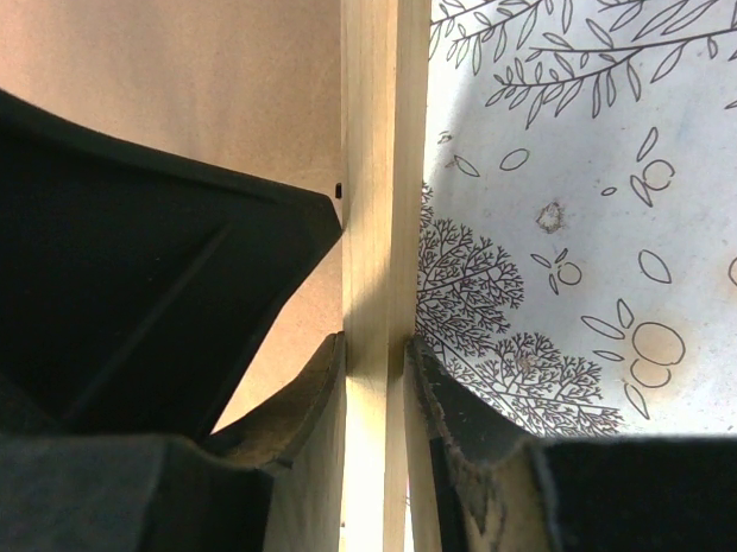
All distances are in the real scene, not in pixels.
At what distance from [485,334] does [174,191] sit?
8.6 cm

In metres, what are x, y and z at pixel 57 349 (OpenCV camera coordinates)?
(-0.048, 0.011, 0.080)

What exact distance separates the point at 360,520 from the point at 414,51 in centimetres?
14.1

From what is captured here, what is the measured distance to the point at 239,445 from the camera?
0.236 ft

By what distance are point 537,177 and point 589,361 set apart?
1.82 inches

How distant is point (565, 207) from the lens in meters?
0.116

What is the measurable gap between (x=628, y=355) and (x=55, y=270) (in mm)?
116

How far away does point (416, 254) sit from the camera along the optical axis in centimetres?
13.4

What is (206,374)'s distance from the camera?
102 mm

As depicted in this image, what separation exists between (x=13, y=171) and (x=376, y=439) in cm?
11.1

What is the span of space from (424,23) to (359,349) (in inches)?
3.22

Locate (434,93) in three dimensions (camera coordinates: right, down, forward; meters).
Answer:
(0.016, -0.045, 0.125)

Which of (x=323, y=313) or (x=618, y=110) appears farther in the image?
(x=323, y=313)

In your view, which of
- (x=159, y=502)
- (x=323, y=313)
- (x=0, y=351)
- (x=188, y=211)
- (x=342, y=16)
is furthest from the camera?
(x=323, y=313)

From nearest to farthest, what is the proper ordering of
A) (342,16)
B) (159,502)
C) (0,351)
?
(159,502)
(0,351)
(342,16)

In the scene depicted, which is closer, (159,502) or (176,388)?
(159,502)

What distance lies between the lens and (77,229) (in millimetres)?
78

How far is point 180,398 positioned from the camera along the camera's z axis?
9.8 centimetres

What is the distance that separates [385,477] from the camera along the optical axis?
0.152 meters

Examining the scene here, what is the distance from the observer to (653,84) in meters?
0.099

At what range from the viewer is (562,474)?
0.102 feet

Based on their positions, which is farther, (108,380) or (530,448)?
(108,380)

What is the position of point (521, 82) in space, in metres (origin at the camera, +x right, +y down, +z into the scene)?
(0.034, -0.043, 0.113)
